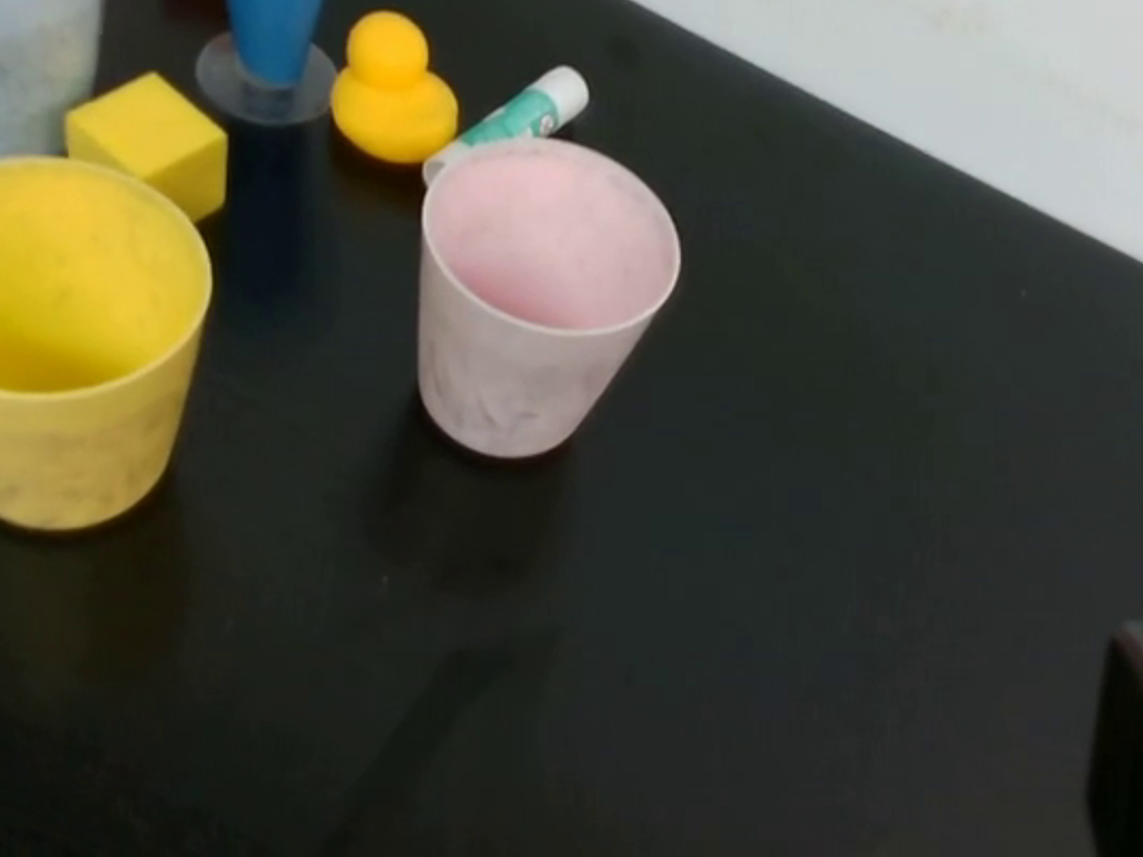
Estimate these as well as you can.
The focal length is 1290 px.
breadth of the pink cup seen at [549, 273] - 8.0 cm.
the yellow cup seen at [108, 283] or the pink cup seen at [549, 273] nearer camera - The yellow cup.
